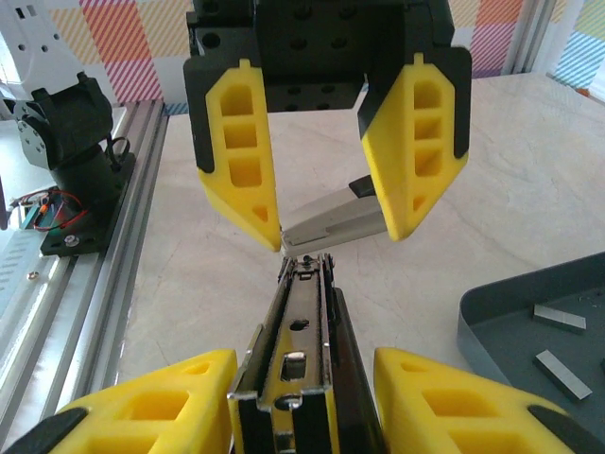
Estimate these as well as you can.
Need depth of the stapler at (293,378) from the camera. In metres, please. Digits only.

0.070

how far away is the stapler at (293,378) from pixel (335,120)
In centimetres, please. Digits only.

57.5

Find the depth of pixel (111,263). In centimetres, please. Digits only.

38.7

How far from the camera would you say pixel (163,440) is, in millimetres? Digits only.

55

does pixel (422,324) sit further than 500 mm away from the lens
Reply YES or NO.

NO

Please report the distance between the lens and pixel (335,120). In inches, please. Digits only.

23.8

